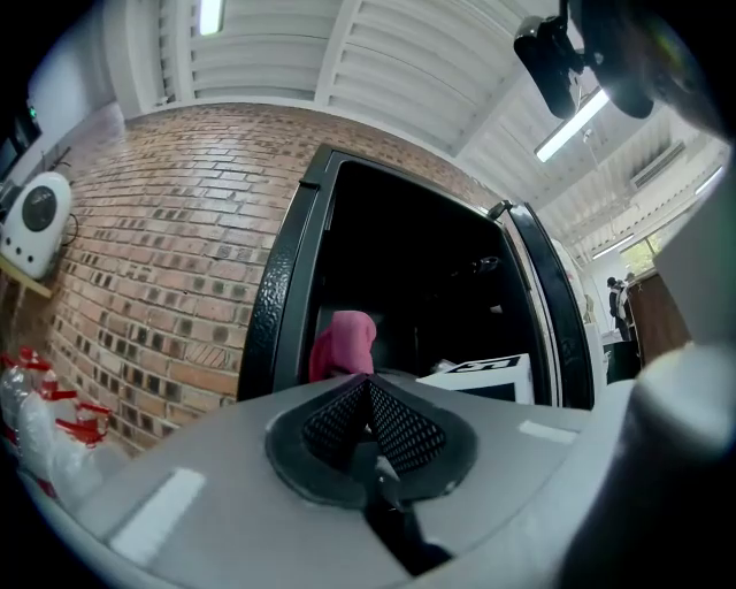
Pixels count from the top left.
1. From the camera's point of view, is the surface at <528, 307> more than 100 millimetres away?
Yes
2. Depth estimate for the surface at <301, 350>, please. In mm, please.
98
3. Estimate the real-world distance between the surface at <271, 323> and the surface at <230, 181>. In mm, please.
800
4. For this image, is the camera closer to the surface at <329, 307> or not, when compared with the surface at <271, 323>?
No
